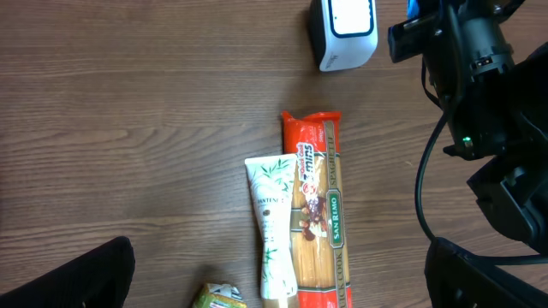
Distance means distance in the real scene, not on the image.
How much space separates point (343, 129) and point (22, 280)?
0.47 m

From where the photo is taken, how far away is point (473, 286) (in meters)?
0.07

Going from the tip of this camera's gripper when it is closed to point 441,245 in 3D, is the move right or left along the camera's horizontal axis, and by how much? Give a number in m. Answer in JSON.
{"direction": "right", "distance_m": 0.050}

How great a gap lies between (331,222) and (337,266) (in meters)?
0.06

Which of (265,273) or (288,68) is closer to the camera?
(265,273)

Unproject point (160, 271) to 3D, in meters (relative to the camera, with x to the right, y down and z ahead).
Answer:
(-0.150, 0.154, 0.363)

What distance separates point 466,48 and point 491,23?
0.092ft

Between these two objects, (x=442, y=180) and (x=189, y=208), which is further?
(x=442, y=180)

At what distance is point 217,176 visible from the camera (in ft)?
1.32

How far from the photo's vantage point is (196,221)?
384 millimetres

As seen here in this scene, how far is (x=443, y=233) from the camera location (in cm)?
45.7

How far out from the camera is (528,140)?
199 millimetres

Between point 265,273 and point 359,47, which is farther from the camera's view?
point 359,47

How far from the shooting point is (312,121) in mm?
407

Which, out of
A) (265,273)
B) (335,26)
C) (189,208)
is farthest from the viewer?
(335,26)

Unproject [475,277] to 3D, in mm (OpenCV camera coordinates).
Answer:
(49, 30, 67)

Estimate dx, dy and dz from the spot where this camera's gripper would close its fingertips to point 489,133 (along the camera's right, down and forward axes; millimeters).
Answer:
(170, -50, 121)

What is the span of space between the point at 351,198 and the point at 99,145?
0.37 metres

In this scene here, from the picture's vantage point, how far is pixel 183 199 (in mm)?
386

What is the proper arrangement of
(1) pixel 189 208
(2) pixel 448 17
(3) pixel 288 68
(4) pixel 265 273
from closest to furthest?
(2) pixel 448 17, (4) pixel 265 273, (1) pixel 189 208, (3) pixel 288 68

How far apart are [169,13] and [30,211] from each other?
0.34 meters

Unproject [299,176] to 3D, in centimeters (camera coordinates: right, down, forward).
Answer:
(3.4, 3.0, 38.7)

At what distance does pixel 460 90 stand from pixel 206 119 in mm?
316

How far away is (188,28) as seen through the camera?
43.8 cm

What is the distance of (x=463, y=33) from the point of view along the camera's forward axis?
0.726ft

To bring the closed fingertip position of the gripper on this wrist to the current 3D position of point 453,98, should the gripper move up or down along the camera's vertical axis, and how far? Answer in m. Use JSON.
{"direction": "up", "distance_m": 0.081}

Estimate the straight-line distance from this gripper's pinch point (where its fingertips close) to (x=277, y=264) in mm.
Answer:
265
